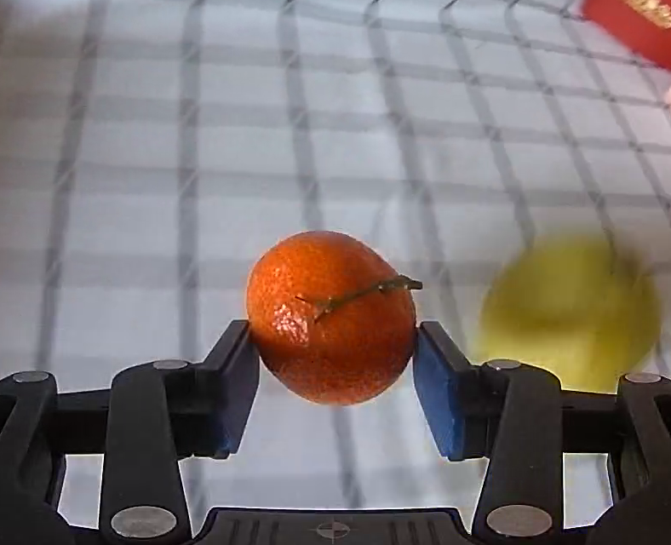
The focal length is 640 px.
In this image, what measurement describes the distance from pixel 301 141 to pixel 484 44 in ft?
0.472

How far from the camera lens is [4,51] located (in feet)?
0.817

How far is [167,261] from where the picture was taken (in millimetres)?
220

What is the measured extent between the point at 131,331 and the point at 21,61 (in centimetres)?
14.1

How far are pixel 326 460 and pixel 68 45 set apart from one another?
0.693ft

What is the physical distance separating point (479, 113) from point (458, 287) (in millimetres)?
105

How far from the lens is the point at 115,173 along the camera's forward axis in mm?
233

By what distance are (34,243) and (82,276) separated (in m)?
0.022

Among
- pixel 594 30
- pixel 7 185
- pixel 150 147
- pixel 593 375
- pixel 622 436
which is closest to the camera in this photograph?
pixel 622 436

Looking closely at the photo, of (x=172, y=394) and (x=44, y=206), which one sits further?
(x=44, y=206)

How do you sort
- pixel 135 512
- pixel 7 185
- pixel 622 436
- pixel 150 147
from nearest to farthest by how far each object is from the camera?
1. pixel 135 512
2. pixel 622 436
3. pixel 7 185
4. pixel 150 147

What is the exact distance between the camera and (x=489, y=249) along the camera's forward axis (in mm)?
259

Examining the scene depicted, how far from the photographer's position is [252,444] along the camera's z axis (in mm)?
195

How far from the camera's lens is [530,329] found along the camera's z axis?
19.0 centimetres

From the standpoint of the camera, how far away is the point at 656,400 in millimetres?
88

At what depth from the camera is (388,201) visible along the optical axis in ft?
0.849

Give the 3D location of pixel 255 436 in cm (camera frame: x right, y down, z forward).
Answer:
(-2.5, 5.2, 19.6)

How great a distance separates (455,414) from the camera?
108 mm

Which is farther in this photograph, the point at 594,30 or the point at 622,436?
the point at 594,30

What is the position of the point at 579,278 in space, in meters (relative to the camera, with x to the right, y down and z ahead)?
(0.074, 0.003, 0.185)

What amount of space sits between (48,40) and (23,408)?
0.761 feet

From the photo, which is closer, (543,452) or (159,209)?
(543,452)

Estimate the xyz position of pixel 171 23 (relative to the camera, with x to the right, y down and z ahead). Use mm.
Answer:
(-79, -117, 280)
